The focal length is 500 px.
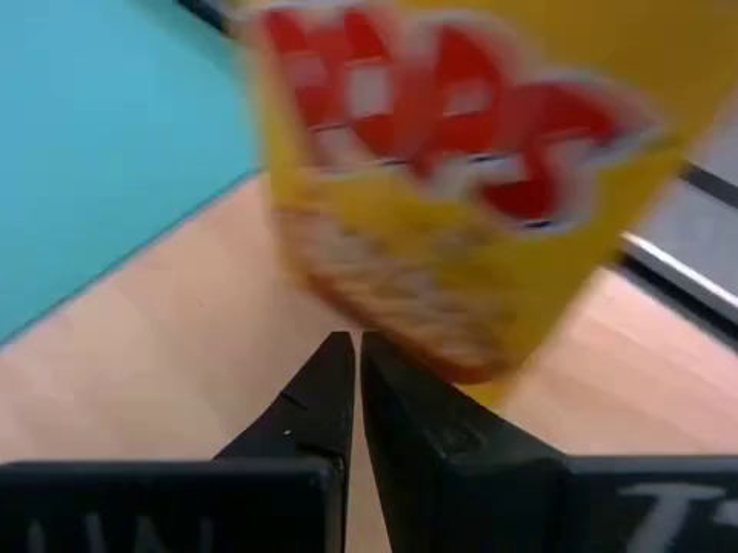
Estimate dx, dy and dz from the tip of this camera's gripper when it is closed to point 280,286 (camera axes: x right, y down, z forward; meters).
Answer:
(-0.026, -0.015, 0.040)

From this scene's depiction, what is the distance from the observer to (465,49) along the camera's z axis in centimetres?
6.2

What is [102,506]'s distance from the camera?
3.4 centimetres

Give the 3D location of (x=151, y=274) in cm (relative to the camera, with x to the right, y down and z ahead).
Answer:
(-6.8, -0.1, 15.1)

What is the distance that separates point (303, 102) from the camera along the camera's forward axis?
0.088 m

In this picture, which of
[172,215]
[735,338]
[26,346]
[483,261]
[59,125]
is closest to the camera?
[483,261]

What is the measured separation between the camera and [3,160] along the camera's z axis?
23.2cm

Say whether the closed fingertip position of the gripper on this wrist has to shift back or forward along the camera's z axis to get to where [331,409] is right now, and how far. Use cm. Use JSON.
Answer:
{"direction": "back", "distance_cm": 3.9}

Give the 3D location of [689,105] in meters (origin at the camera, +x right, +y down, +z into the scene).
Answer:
(0.031, -0.017, 0.052)

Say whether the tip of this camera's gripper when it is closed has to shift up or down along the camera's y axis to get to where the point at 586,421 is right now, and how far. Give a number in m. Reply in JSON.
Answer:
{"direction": "down", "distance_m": 0.019}

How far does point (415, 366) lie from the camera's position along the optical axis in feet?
0.291

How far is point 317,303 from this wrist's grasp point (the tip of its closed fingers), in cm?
4.2

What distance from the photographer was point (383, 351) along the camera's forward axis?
0.095 m

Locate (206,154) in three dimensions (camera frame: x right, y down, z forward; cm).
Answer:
(-7.9, -5.9, 23.7)

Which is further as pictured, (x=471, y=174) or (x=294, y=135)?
(x=294, y=135)

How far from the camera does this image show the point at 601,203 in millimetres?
66

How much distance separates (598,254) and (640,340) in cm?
8.6

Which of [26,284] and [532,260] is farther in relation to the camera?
[26,284]

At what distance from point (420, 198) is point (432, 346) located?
48 mm

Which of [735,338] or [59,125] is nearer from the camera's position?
[735,338]

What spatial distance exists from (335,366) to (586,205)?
0.151 ft

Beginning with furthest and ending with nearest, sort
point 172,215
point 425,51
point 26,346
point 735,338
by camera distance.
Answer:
point 172,215 > point 735,338 > point 26,346 > point 425,51

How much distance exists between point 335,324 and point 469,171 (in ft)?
0.260

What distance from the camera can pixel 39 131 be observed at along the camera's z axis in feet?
0.799

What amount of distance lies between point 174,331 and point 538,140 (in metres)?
0.114

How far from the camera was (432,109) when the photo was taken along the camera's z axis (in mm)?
71

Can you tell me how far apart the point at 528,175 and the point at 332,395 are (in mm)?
41
